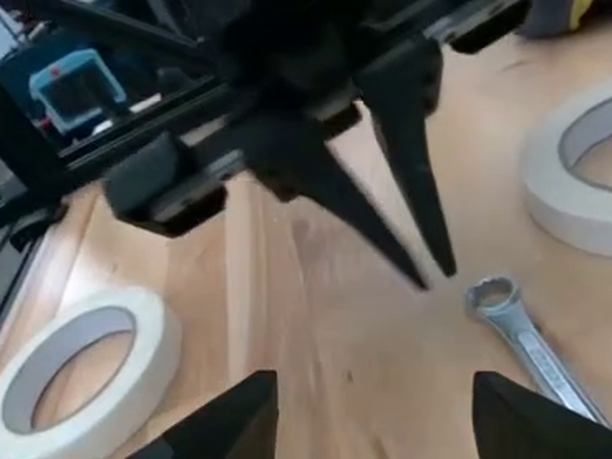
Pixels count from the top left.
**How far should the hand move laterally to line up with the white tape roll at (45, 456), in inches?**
Looks like 5.3 inches to the left.

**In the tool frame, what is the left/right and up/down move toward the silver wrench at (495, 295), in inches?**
Move 2.3 inches to the right and 0.8 inches down.

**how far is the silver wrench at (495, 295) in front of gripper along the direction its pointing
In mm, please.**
About 110 millimetres.

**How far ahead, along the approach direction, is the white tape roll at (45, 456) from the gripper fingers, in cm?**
Approximately 10.3 centimetres.

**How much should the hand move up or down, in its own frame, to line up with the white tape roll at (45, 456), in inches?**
It's 3.8 inches down.

